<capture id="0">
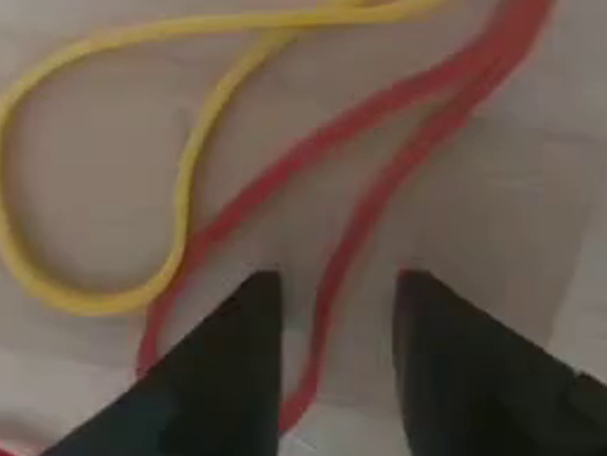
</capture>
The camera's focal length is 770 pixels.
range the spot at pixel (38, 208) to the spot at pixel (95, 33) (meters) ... 0.023
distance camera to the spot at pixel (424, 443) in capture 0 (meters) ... 0.102
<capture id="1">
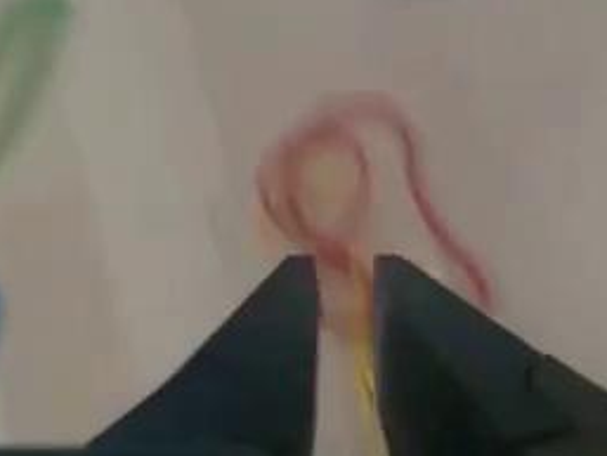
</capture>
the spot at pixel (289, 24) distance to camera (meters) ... 0.241
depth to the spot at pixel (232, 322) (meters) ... 0.083
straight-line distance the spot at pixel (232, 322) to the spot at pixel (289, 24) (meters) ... 0.174
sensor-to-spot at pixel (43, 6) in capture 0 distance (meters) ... 0.084
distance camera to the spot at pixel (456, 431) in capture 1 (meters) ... 0.079
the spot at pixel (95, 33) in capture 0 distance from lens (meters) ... 0.086
